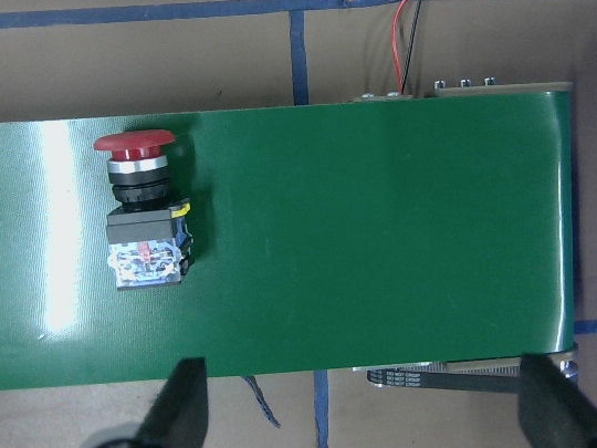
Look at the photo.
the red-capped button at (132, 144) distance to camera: 27 centimetres.
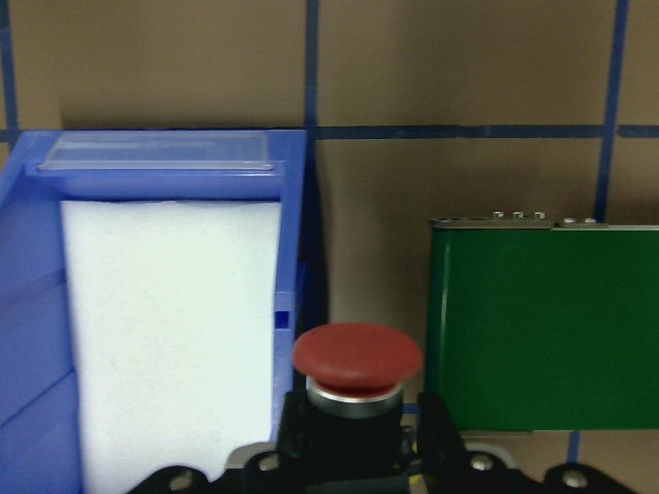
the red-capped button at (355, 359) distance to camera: 13 centimetres.
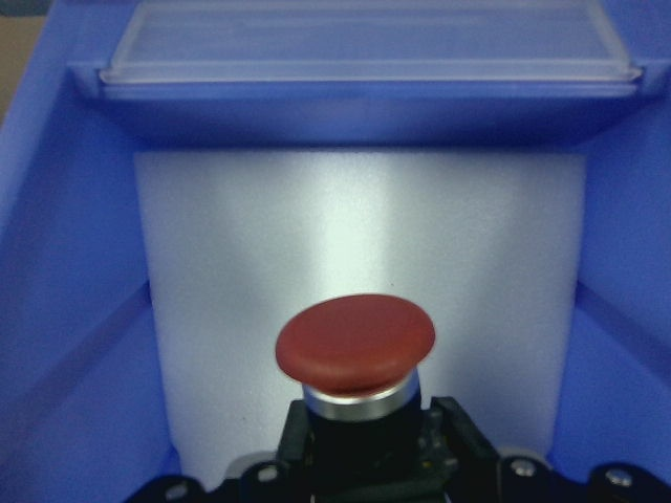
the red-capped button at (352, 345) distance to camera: 13 centimetres.
